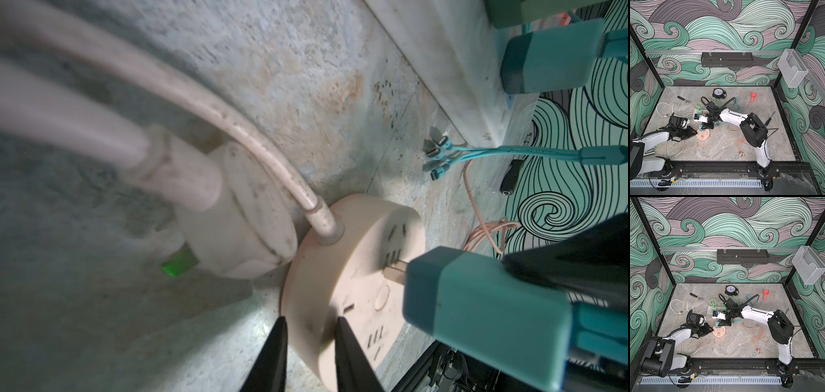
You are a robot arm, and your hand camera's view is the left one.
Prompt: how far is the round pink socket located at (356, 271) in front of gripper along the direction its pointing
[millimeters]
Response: about 12 mm

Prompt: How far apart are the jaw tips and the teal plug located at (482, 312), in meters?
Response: about 0.064 m

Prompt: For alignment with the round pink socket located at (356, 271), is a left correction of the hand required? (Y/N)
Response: N

